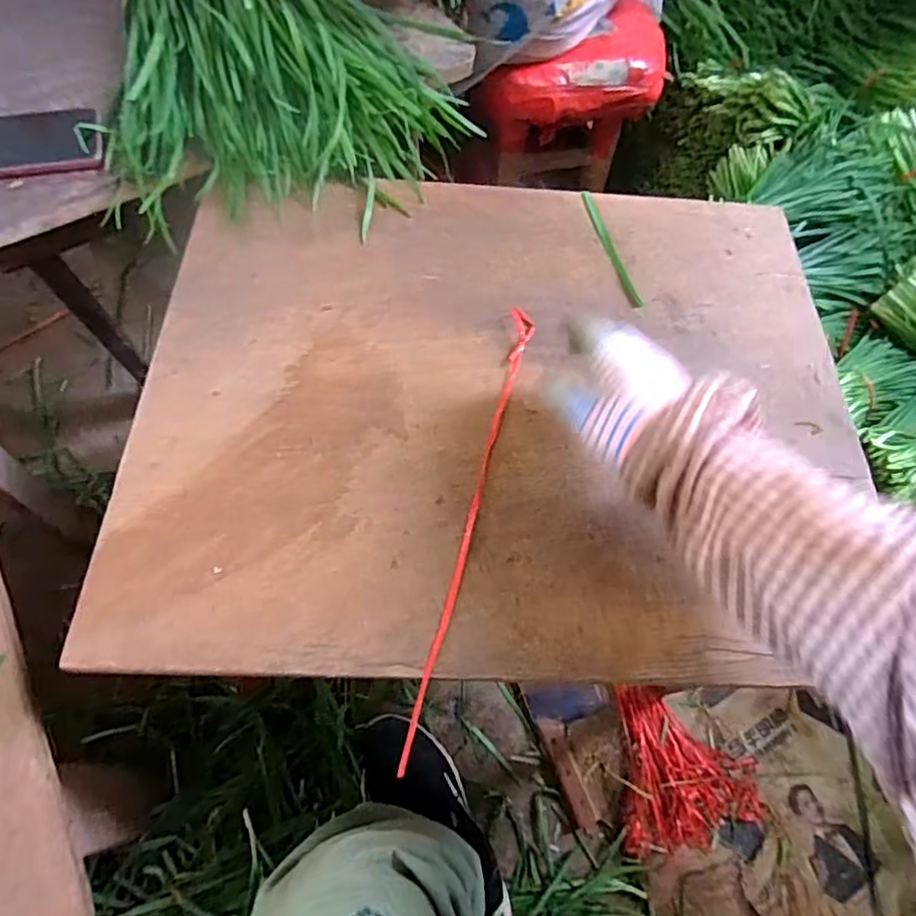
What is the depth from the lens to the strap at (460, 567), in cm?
44.8
